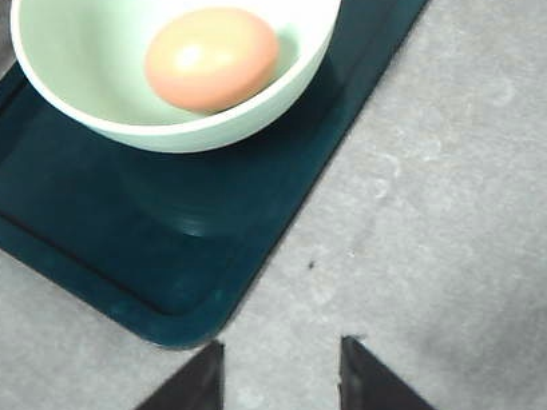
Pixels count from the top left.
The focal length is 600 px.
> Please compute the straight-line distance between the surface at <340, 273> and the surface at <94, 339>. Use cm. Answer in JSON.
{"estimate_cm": 10.8}
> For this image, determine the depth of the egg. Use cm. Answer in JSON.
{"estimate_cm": 24.2}
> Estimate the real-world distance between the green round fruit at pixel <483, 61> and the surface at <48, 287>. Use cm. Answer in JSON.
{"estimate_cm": null}
